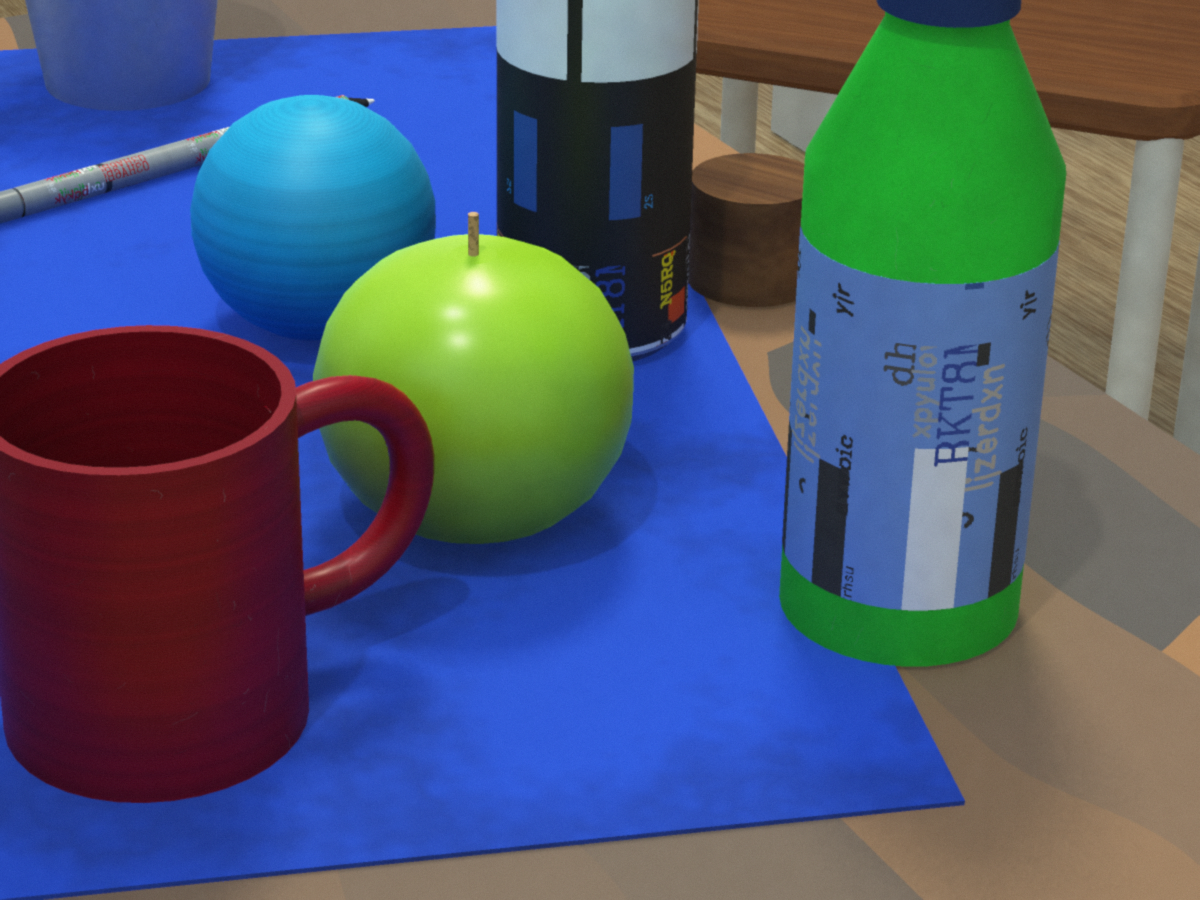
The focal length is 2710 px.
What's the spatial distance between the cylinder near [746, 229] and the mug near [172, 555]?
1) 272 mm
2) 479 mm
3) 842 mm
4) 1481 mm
1)
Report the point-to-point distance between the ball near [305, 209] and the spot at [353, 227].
13 mm.
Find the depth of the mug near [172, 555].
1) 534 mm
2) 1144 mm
1)
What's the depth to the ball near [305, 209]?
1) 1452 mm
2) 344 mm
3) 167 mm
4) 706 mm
4)
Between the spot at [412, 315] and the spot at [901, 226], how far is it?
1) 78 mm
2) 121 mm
2)
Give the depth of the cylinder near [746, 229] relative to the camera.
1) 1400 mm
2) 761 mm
2)
